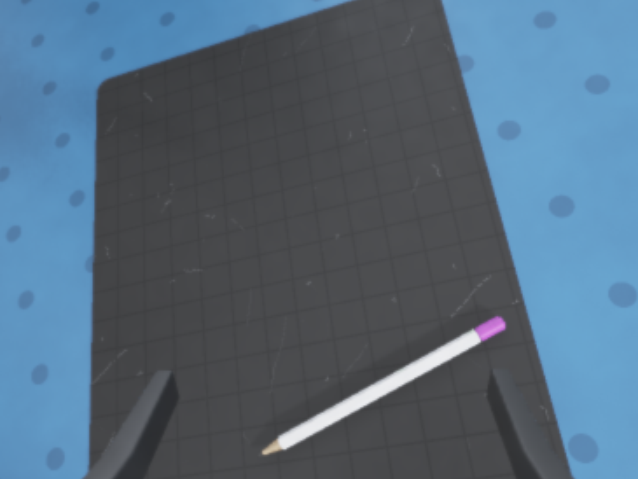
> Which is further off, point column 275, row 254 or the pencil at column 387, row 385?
Point column 275, row 254, I'd say.
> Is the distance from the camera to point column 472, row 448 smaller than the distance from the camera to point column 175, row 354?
yes
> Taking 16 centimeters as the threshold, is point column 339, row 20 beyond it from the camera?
yes
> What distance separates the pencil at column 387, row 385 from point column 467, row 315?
Best guess: 5.7 centimeters.
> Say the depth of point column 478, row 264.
Its depth is about 24.8 centimeters.
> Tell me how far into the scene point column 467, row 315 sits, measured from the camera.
24.0 centimeters from the camera.
